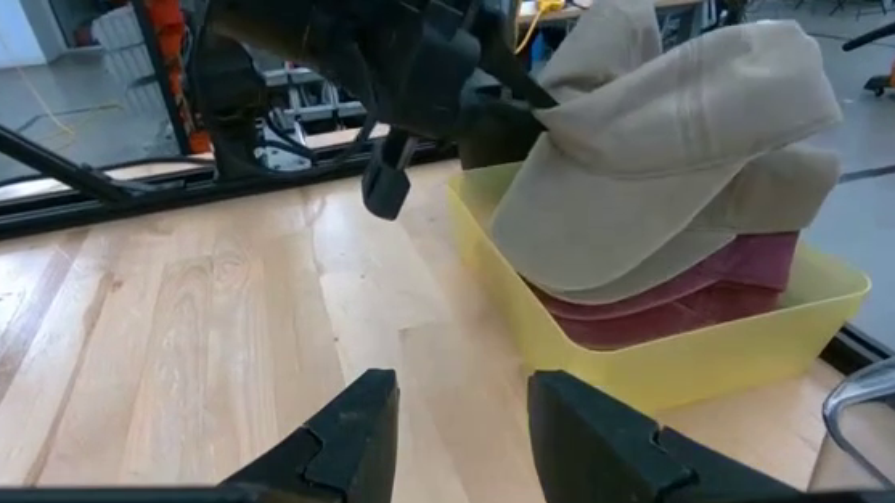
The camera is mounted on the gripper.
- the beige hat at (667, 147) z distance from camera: 0.289 m
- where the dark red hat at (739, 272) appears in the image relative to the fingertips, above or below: above
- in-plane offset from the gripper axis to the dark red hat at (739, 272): right 0.195 m and down 0.047 m
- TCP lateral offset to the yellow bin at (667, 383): right 0.130 m
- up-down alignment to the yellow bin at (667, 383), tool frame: down 0.092 m
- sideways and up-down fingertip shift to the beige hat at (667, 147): right 0.131 m and up 0.031 m
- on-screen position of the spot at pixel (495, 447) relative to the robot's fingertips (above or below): below
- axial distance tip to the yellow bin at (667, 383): 0.157 m
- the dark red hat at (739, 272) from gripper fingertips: 0.294 m
